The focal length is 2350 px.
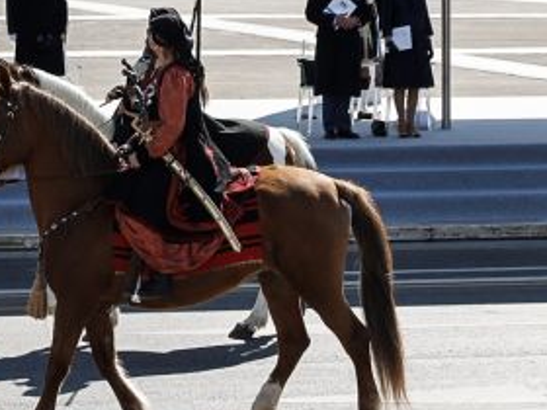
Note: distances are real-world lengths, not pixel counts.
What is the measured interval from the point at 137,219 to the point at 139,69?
2131 millimetres

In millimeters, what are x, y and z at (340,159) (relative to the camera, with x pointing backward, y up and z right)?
(-21050, 410, 602)

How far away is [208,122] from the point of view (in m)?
12.7

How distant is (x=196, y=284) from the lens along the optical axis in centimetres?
1188

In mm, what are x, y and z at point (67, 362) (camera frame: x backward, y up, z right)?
(-11685, -782, -1024)

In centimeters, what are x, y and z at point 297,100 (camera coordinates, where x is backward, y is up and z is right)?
(-2477, 110, 26)

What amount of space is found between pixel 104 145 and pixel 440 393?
2.72 metres

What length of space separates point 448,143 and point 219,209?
9.94 metres

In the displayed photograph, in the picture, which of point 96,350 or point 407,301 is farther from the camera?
point 407,301

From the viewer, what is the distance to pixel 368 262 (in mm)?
12037

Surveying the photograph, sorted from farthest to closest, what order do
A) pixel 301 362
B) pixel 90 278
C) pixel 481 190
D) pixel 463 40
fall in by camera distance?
pixel 463 40 → pixel 481 190 → pixel 301 362 → pixel 90 278

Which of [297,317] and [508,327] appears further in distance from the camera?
[508,327]

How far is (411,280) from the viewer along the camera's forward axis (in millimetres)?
17723

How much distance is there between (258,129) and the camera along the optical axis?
13629 mm

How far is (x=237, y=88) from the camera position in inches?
1075

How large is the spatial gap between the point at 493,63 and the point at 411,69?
9.20 meters

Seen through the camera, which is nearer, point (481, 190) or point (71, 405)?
point (71, 405)

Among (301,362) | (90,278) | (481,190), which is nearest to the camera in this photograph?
(90,278)

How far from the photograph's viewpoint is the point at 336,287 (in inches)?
473

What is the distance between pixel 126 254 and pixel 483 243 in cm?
856

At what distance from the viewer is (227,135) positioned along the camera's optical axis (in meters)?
13.3

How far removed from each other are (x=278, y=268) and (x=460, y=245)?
316 inches

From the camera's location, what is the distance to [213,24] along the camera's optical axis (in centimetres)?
3667
